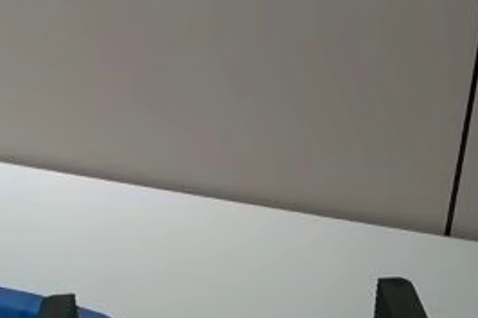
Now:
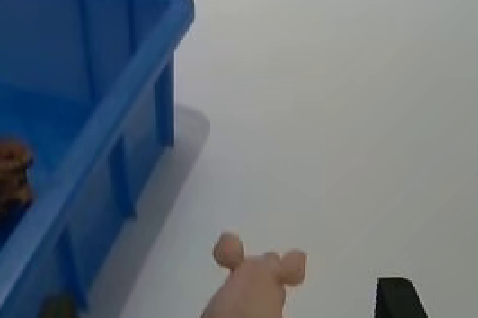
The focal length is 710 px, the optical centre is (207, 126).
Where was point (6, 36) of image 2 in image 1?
out of view
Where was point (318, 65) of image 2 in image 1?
out of view
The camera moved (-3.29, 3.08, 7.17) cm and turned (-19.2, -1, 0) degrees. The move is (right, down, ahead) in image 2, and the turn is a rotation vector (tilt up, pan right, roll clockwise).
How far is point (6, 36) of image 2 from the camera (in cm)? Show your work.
Same point in image 1: out of view, so can't triangulate
Depth: about 33.9 cm
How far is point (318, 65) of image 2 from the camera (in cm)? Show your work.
Same point in image 1: out of view, so can't triangulate
Depth: about 38.4 cm
